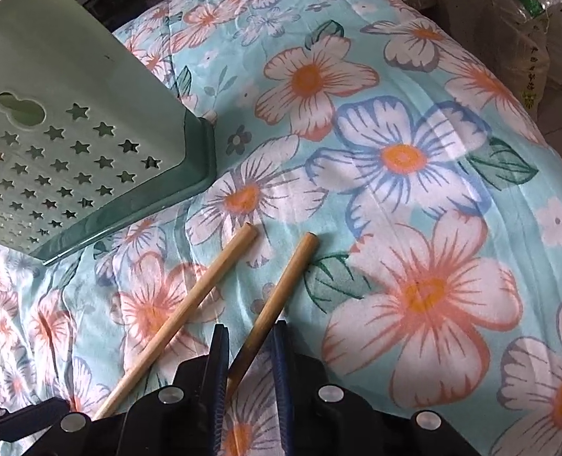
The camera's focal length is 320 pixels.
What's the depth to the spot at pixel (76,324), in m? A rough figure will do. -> Around 0.16 meters.
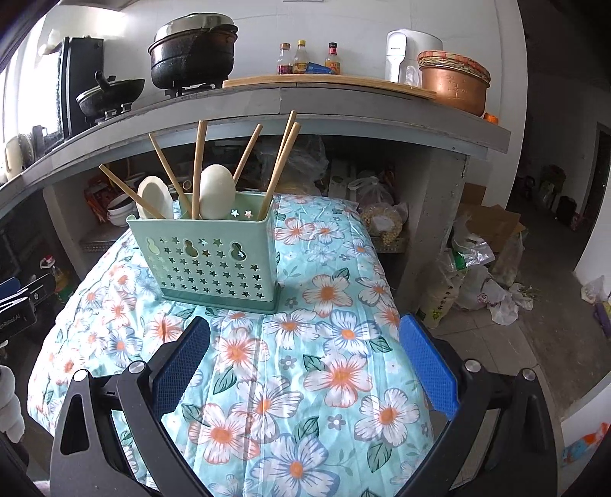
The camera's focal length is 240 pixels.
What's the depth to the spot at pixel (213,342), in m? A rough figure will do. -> Around 0.26 meters.
